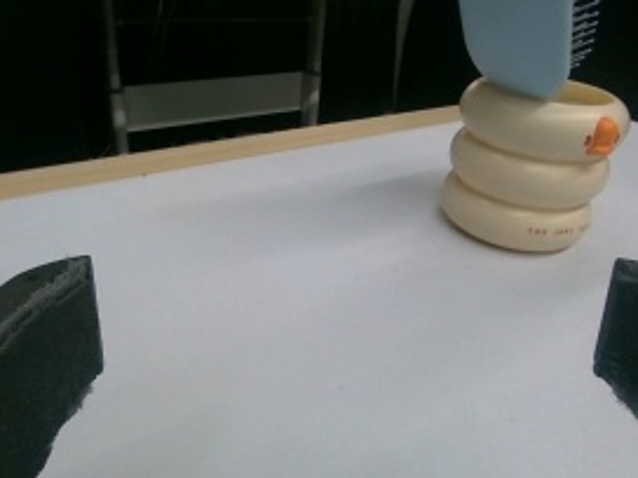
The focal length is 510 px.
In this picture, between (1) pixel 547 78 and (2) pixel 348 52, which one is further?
(2) pixel 348 52

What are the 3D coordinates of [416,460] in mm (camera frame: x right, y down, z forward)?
(38, 87, 201)

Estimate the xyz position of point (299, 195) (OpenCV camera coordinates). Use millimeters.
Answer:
(-16, -33, 391)

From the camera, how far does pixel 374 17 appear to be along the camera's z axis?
82.23 inches

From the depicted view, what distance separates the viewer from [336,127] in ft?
1.933

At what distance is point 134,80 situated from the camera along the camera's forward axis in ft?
5.360

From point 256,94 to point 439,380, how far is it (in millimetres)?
1727

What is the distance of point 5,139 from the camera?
1.313 meters

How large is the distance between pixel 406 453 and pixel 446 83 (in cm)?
157.0

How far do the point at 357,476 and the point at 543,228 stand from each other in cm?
21.0

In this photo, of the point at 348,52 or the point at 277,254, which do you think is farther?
the point at 348,52

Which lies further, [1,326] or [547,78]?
[547,78]

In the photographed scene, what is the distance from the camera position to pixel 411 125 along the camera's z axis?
60.2 cm

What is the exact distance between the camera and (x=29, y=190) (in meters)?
0.390

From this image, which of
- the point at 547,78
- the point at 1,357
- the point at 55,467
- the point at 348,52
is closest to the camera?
the point at 1,357

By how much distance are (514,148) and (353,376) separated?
0.173 metres

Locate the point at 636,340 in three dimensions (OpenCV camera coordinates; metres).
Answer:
(0.051, 0.016, 0.082)

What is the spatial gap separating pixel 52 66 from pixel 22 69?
2.81 inches

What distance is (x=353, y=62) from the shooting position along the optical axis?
2210 millimetres

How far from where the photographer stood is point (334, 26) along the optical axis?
2.012m

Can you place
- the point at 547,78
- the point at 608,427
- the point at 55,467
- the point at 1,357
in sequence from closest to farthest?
1. the point at 1,357
2. the point at 55,467
3. the point at 608,427
4. the point at 547,78

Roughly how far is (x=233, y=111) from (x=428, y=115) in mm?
1294

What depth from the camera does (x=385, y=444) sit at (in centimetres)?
20.6
